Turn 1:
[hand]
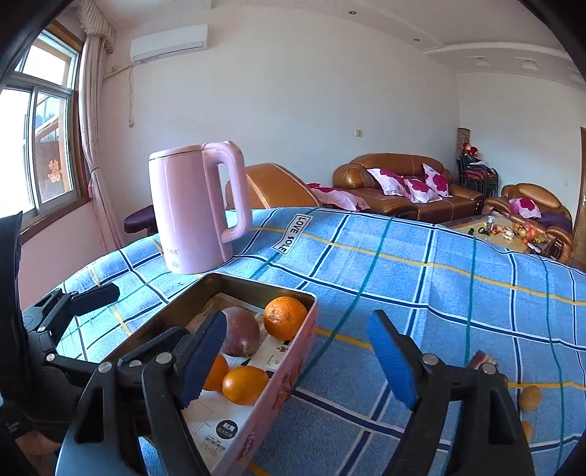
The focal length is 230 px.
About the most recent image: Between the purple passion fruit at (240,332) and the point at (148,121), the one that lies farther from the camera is the point at (148,121).
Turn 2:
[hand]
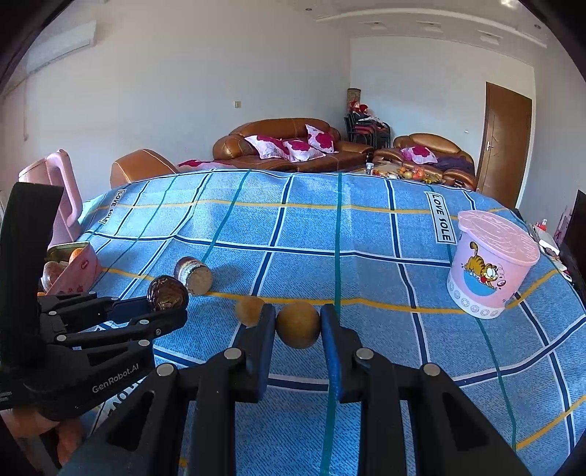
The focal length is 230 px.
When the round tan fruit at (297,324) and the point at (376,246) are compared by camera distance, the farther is the point at (376,246).
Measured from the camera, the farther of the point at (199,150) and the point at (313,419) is the point at (199,150).
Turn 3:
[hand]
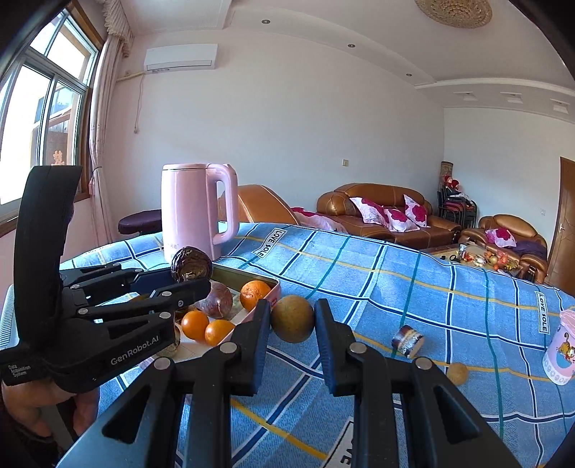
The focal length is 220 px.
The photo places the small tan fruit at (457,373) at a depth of 159 mm.
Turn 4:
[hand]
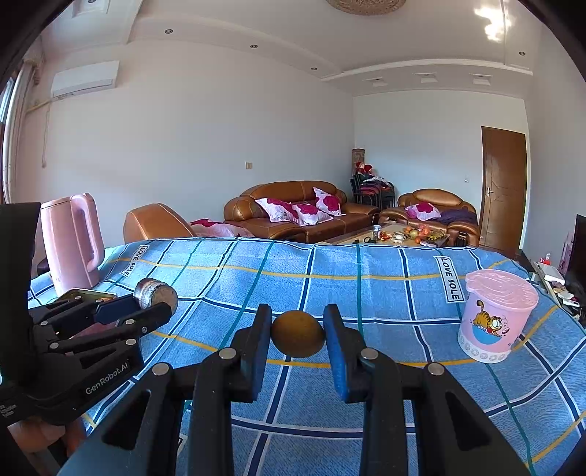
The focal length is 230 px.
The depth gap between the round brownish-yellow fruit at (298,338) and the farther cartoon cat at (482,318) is 59 mm.
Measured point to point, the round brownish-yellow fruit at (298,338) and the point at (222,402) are 60 mm apart.
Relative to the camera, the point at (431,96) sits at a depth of 2771 mm.
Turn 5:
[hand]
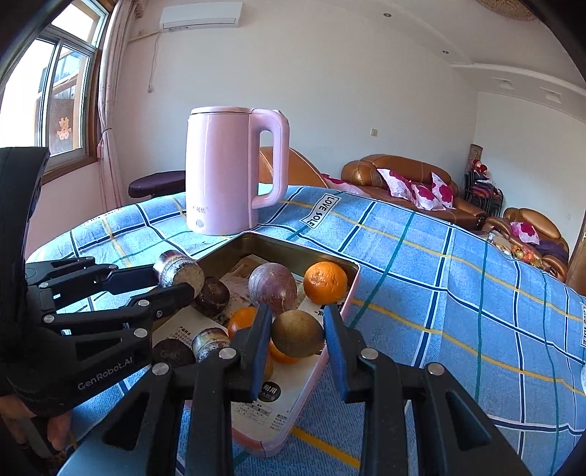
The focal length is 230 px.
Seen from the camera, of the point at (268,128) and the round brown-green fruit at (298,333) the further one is the point at (268,128).
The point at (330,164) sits 2373 mm from the camera.
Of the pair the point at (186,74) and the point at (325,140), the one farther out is the point at (325,140).
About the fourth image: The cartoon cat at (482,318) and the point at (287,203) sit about 2442 mm from each other.
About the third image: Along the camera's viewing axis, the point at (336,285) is 370 mm out.
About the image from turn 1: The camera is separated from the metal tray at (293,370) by 168 mm.
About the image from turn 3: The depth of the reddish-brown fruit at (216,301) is 261 mm.
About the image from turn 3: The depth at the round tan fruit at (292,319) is 110 mm.
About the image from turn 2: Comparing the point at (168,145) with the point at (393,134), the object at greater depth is the point at (393,134).
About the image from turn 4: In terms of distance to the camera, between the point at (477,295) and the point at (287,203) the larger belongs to the point at (287,203).
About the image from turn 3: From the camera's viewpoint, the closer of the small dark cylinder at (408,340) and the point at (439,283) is the small dark cylinder at (408,340).
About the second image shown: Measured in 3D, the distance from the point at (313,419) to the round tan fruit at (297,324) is 70 mm.
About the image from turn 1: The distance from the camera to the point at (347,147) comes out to 2398 mm.
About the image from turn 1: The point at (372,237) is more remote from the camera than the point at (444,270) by 83 mm.
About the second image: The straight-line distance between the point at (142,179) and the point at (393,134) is 3883 mm.
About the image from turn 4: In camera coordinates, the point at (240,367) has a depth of 73 mm.
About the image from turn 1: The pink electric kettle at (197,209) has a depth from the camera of 332 mm.
